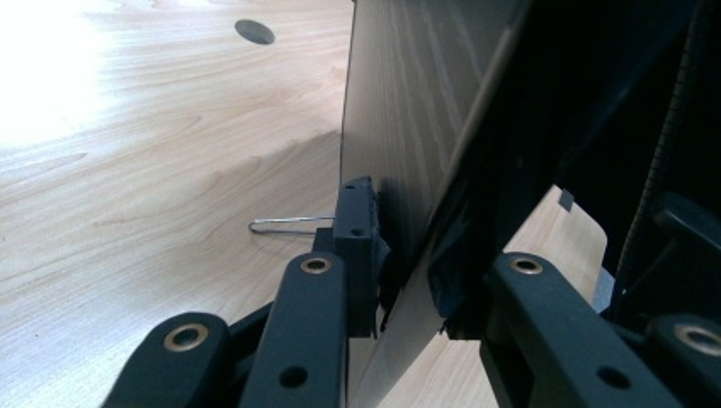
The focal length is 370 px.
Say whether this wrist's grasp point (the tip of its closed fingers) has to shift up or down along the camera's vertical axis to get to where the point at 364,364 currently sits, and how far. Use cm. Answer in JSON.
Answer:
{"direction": "down", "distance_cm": 4.3}

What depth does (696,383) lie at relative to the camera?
53mm

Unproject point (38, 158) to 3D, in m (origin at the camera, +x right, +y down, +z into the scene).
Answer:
(-0.223, -0.031, 0.253)

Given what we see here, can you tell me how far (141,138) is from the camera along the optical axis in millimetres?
298

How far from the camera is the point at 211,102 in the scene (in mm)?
354

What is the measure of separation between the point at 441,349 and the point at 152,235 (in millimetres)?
239

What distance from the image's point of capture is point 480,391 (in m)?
0.297

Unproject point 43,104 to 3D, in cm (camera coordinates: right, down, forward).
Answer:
(-24.1, -7.6, 27.8)

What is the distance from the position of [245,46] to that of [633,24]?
0.453 metres

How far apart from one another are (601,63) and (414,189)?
41mm

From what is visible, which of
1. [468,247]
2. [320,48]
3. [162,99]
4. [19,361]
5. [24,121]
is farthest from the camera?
[320,48]

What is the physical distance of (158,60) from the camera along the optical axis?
35.7 cm

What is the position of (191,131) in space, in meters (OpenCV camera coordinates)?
(-0.149, -0.064, 0.323)

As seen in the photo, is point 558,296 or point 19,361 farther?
point 19,361

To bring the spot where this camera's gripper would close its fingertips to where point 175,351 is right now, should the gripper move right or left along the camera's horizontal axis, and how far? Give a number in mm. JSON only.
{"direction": "left", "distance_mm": 38}

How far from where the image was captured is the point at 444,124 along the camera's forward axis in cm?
6.2

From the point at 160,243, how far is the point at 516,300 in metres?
0.253

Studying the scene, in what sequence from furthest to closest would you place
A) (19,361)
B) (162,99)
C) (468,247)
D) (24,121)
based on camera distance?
(162,99) → (24,121) → (19,361) → (468,247)

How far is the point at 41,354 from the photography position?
19.5 cm

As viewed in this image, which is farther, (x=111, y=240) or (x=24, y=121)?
(x=24, y=121)

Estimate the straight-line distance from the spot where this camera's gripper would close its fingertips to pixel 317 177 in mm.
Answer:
250

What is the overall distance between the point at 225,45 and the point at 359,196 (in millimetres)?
384

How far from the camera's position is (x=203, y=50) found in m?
0.393

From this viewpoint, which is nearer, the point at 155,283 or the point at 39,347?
the point at 39,347

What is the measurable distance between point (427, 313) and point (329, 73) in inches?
17.17

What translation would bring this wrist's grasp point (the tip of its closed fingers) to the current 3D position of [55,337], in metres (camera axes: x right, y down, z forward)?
(-0.178, 0.066, 0.088)

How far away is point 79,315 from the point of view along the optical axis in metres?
0.212
